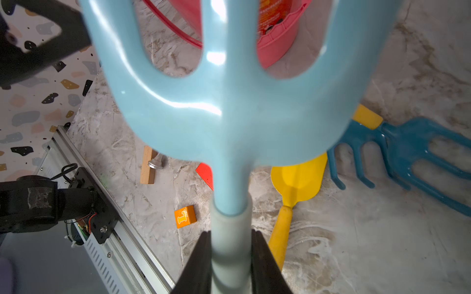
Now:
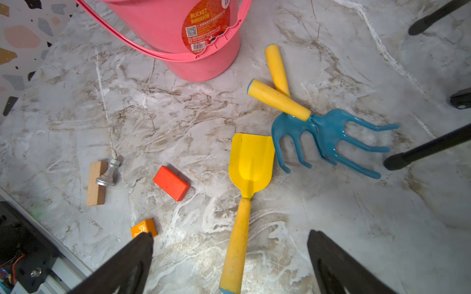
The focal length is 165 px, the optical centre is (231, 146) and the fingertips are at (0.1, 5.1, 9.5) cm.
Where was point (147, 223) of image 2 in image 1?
[188, 209]
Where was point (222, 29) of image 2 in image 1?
[282, 16]
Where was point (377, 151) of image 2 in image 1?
out of view
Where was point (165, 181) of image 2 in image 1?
[206, 173]
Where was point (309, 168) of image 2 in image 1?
[370, 186]
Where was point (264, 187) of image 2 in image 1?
[309, 198]
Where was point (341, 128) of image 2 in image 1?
[424, 143]
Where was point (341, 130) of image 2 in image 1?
[423, 146]
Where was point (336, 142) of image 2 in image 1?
[412, 160]
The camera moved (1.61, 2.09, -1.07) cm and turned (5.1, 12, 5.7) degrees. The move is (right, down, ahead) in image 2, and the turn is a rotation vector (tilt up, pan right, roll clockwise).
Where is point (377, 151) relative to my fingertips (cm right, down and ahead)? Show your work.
Match in image 1: out of view, so can't triangulate
Depth ≈ 23.1 cm
Right of the camera = (x - centre x) · depth / focal length = (377 - 231) · 23.1 / 165 = 20.4 cm
Down from the camera = (y - centre y) · depth / focal length = (151 - 146) · 23.1 / 165 = 0.7 cm
Offset = (right, down, depth) - fingertips = (20.4, 0.7, 23.1) - (0.1, 5.1, 9.5) = (20.3, -4.4, 13.6) cm
Between the fingers? no
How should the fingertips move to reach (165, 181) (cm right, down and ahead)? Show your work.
Match in image 1: (206, 173)
Lens distortion: small
Corrected for the turn = (206, 173) rotated by (-5.1, -12, -5.7) degrees = (172, 195)
Parallax in y = 195 - 181 = 14 px
Pixels from centre = 195 - 146 = 49 px
Depth = (focal length · move down - pixels from centre · move ahead) / parallax = (165 · 2.09 - 49 · (-1.07)) / 14 = (344.85 - (-52.43)) / 14 = 397.28 / 14 = 28.4 cm
Right of the camera ≈ -11.3 cm
Down from the camera ≈ 5.7 cm
Offset = (right, down, depth) - fingertips = (-11.3, 5.7, 28.4) - (0.1, 5.1, 9.5) = (-11.4, 0.6, 18.9) cm
Between the fingers? no
